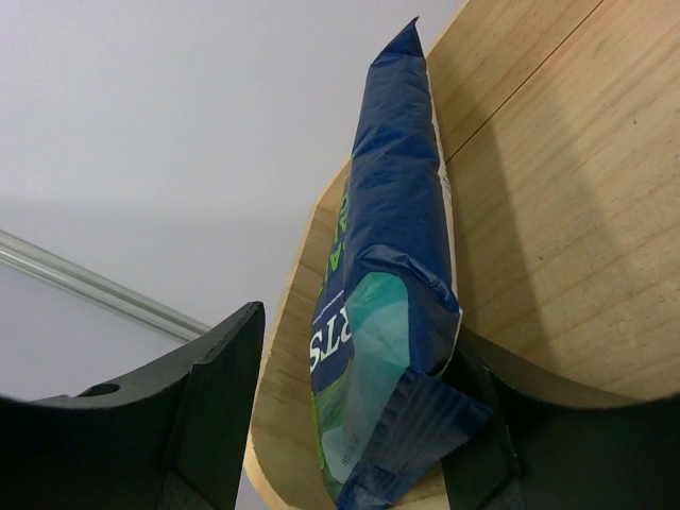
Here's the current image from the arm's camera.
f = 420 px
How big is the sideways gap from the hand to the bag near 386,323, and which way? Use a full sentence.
The TCP must translate sideways to align with the bag near 386,323, by 1.0 centimetres to the right.
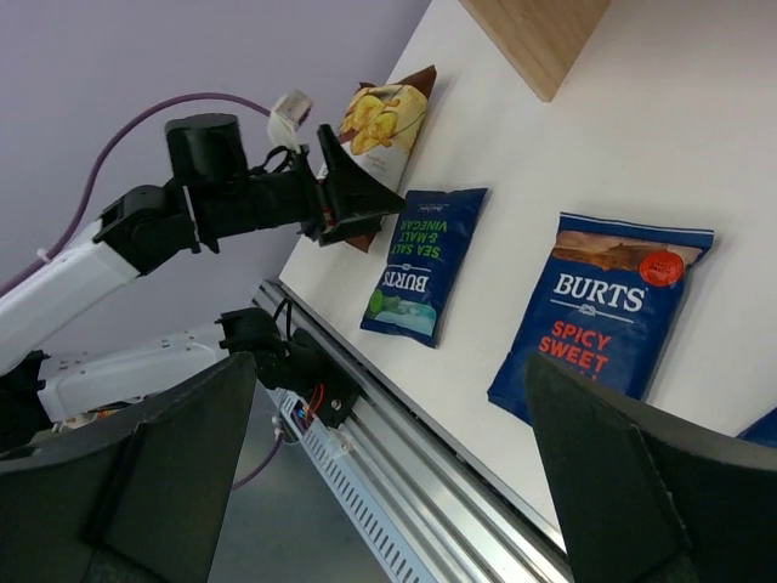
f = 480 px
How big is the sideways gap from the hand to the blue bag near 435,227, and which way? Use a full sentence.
The TCP must translate sideways to align with the blue bag near 435,227, by 5.3 centimetres to the right.
